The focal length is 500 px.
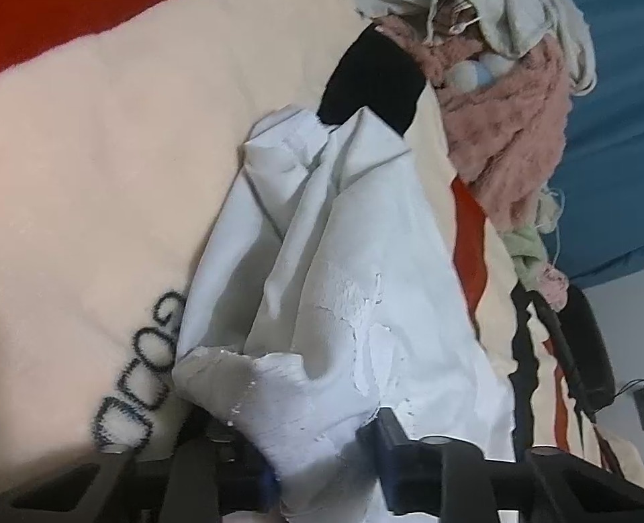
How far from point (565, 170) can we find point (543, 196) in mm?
271

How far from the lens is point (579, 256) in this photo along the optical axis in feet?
6.263

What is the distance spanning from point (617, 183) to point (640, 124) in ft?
0.879

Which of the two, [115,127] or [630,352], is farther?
[630,352]

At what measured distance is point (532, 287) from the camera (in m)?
1.336

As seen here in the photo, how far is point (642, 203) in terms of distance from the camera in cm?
168.1

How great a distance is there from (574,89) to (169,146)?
1.255 metres

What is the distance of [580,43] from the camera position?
1084 mm

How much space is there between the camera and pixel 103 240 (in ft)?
0.501

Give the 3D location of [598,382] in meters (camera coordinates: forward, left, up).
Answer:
(1.545, -0.979, -0.414)

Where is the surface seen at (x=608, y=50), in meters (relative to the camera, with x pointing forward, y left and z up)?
(1.349, -0.934, 0.716)

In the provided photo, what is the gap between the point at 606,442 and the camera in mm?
1074

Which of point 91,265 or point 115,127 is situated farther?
point 115,127

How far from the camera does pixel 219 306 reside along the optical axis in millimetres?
166

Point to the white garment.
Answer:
(327, 247)

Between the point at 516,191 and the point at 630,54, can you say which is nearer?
the point at 516,191

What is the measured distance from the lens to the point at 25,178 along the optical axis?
0.134m

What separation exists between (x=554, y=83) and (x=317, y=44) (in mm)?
847
